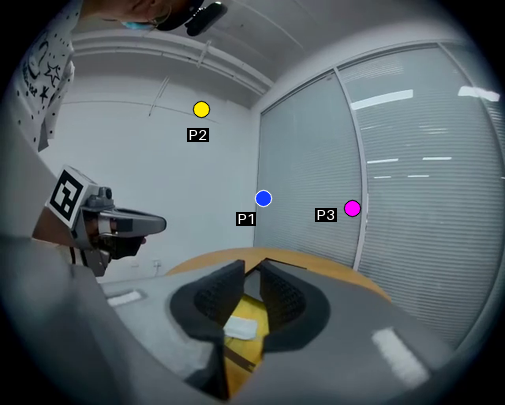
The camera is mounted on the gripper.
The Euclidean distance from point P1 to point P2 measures 1.5 m.
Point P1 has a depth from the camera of 1.4 m.
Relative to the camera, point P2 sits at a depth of 1.3 m.
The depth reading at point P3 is 0.7 m.
